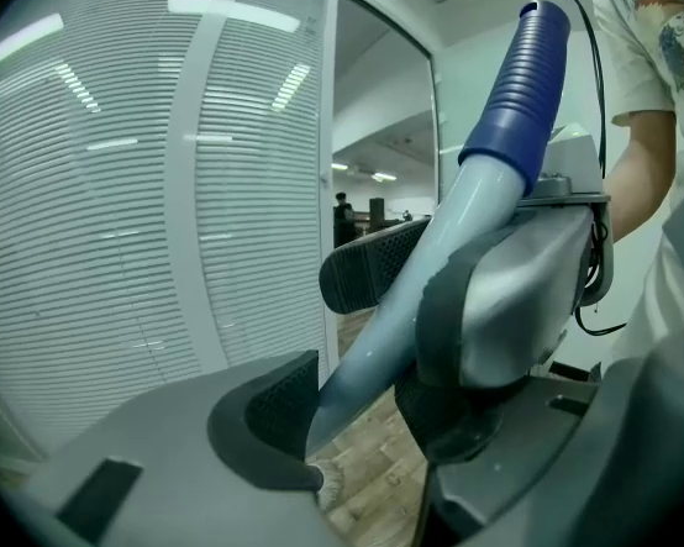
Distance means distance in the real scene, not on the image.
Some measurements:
The spot at [305, 172] lies at a distance from the spot at [196, 222] of about thirty-seven centimetres.
The straight-line distance between the spot at [385, 185] and the spot at [217, 112] is four hundred eighty-four centimetres.
The scene depth at the spot at [305, 172] is fifty-six centimetres.
The camera sees the spot at [329, 243] at a depth of sixty-eight centimetres.
Relative to the camera, the spot at [385, 185] sits at a depth of four hundred fifty-six centimetres.
